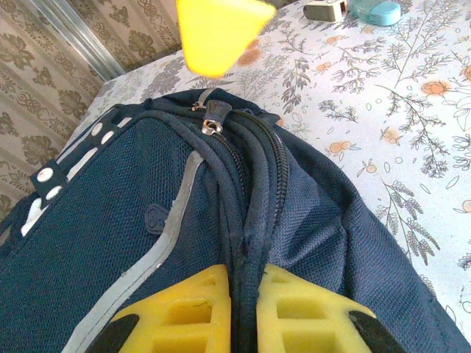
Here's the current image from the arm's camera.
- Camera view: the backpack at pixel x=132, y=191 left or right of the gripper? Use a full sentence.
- The lateral correction needed for the backpack at pixel x=132, y=191 is to the left.
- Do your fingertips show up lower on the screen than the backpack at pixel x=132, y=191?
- Yes.
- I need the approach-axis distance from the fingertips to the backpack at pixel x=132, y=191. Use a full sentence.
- Depth-wise, along the approach, the backpack at pixel x=132, y=191 lies in front of the fingers by 6.7 centimetres.
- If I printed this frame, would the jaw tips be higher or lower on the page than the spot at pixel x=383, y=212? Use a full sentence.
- The jaw tips are lower in the frame.
